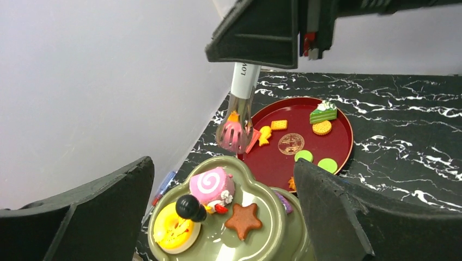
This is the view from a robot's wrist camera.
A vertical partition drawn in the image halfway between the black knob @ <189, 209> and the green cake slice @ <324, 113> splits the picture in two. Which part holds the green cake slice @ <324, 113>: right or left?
Right

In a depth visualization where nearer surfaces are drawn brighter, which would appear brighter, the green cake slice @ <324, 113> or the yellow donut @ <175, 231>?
The yellow donut

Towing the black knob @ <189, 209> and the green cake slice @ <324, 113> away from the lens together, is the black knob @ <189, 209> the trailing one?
Yes

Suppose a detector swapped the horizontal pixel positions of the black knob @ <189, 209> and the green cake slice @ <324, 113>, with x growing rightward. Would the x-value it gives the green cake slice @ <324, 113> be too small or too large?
Too small

